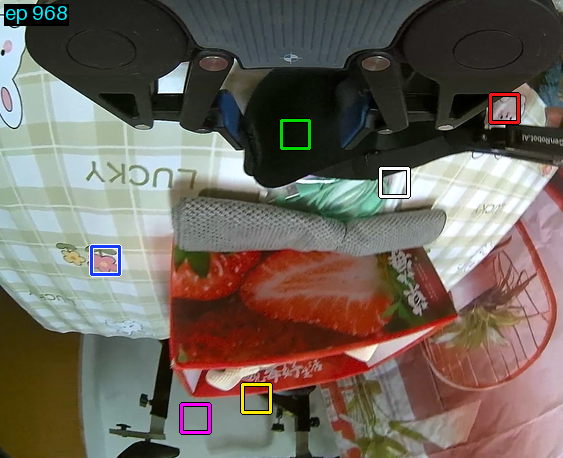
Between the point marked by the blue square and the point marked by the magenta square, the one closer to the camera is the point marked by the blue square.
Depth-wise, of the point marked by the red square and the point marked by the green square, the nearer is the point marked by the green square.
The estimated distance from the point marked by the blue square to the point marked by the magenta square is 1141 mm.
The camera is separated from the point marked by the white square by 250 mm.
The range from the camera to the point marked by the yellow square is 1208 mm.
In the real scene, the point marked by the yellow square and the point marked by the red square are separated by 1461 mm, point to point.
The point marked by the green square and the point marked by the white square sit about 155 mm from each other.
